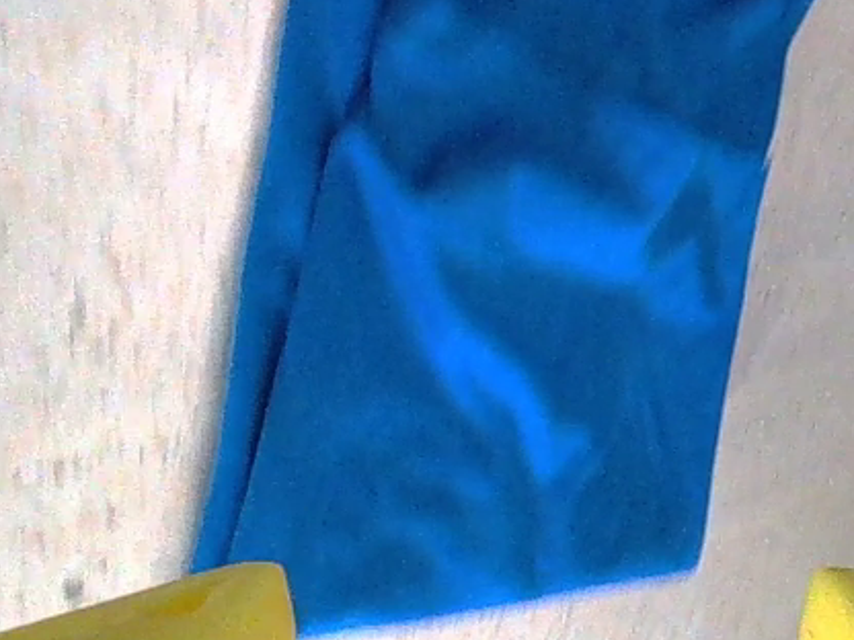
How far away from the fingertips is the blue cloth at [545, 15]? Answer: About 225 mm straight-line.
